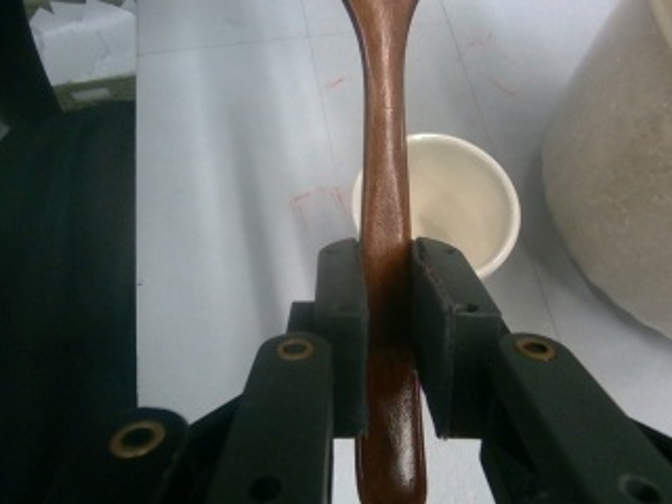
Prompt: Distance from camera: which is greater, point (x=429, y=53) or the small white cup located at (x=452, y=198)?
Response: point (x=429, y=53)

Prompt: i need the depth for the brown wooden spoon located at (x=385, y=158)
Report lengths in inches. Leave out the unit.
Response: 4

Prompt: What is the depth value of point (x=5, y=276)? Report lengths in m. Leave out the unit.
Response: 0.30

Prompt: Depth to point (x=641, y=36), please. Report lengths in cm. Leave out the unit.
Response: 15

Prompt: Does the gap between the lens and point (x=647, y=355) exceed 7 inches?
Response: Yes

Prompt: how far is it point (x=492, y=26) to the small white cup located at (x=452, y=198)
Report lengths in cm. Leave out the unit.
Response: 17

